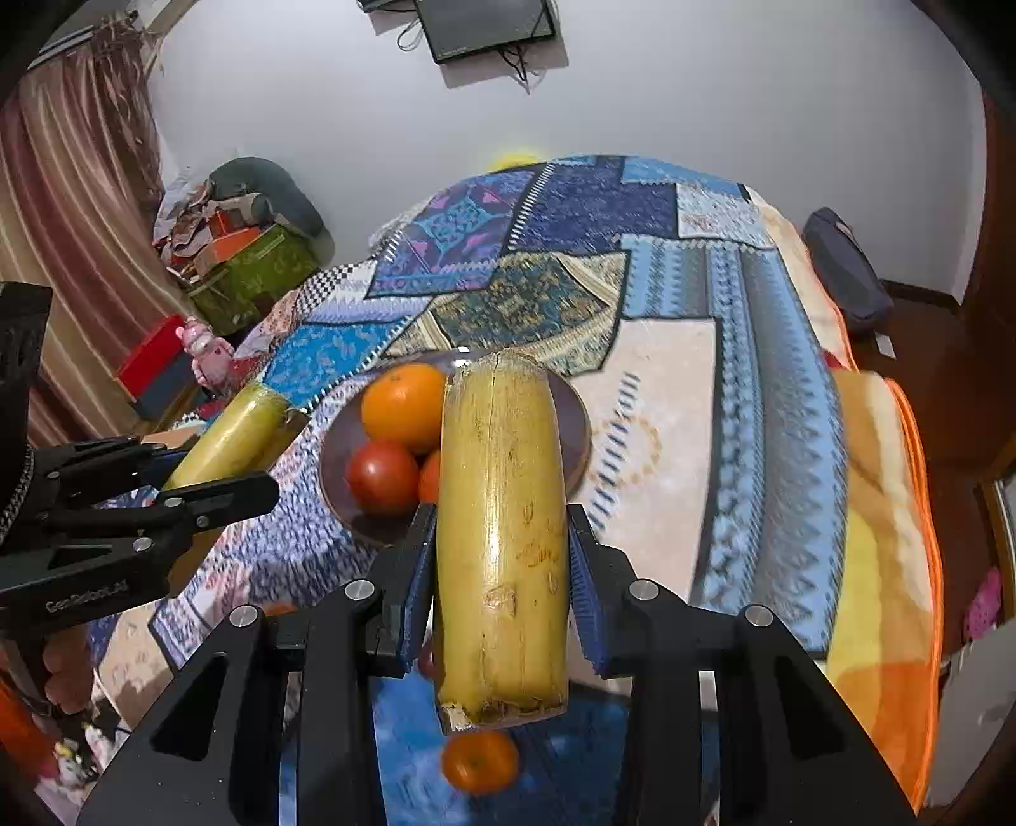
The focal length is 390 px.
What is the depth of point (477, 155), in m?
1.143
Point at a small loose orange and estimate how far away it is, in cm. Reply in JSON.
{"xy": [480, 759], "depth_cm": 11.8}
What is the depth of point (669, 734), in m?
0.040
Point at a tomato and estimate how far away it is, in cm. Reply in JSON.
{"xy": [380, 477], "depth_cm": 21.8}
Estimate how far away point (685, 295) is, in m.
0.331
